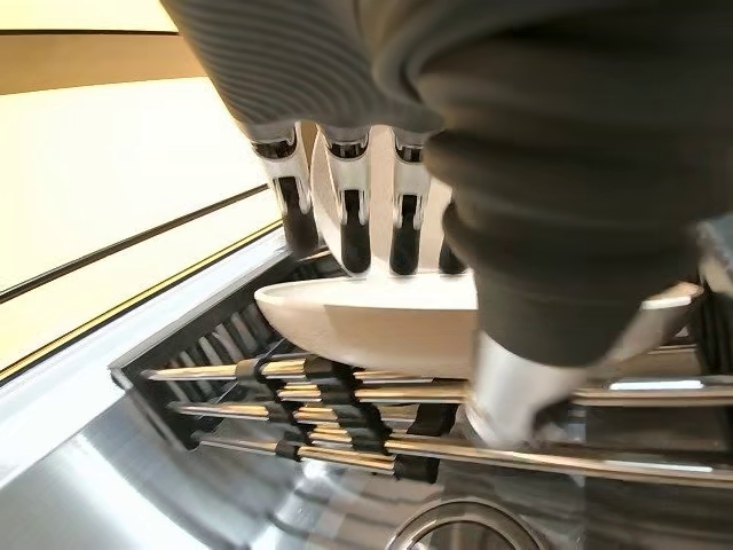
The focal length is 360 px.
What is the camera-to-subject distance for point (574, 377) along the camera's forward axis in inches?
3.23

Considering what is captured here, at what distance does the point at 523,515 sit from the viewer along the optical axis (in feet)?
1.13

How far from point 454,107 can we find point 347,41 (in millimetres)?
25

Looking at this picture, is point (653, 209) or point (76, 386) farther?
point (76, 386)

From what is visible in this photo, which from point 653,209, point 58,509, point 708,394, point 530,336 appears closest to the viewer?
point 653,209

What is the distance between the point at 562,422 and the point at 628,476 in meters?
0.04

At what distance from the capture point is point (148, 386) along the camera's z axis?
0.27m

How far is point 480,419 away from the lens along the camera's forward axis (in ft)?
0.35

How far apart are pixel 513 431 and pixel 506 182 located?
75mm

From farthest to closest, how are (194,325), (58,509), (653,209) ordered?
1. (194,325)
2. (58,509)
3. (653,209)

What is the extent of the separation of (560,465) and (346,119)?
0.448ft

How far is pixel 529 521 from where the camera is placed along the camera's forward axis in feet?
1.11

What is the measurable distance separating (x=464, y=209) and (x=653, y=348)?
0.327ft

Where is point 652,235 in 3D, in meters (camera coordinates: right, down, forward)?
(0.043, -0.010, 0.055)

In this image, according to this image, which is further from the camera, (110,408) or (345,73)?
(110,408)

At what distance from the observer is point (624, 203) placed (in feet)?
0.17

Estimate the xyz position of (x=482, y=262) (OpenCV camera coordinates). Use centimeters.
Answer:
(2.0, -0.7, 6.6)

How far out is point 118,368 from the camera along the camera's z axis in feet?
0.87

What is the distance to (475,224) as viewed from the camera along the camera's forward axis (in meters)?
0.06

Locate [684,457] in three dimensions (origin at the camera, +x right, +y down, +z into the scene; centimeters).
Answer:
(10.1, 5.0, 11.7)

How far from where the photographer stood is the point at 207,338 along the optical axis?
1.080ft

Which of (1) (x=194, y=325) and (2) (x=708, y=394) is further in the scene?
(1) (x=194, y=325)

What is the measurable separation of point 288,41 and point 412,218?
0.10 metres
